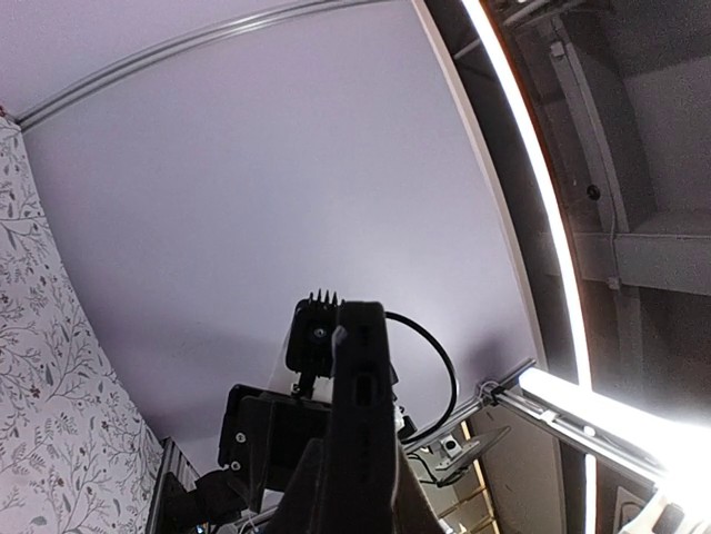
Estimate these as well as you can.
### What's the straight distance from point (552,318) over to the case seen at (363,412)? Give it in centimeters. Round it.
320cm.

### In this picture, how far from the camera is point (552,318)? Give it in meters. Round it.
2.79m.

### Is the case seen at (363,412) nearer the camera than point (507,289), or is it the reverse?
The case seen at (363,412).

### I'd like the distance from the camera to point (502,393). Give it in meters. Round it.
0.85m.

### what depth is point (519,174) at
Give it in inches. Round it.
101in.

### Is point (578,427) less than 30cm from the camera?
Nope.

